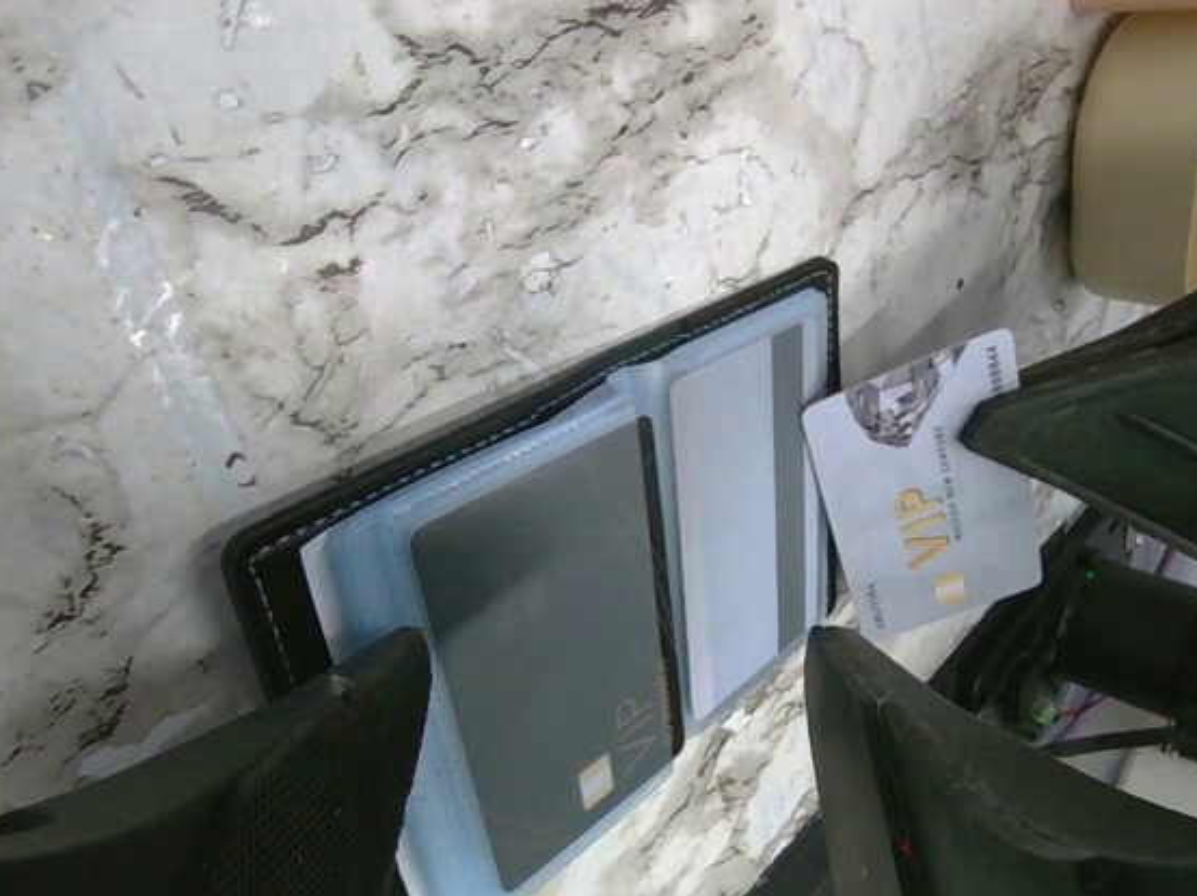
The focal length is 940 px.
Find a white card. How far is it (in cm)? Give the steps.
Location: (921, 480)
Edge pixels: (829, 517), (1004, 468)
Apparent size = sqrt((1004 - 829)^2 + (517 - 468)^2) = 182 px
Real size ≈ 4.6 cm
Distance from the camera = focal length * real size / apparent size = 940 * 4.6 / 182 = 23.8 cm
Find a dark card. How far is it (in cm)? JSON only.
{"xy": [545, 616], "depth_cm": 17.1}
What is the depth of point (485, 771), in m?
0.171
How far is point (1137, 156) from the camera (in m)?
0.301
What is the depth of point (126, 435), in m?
0.120
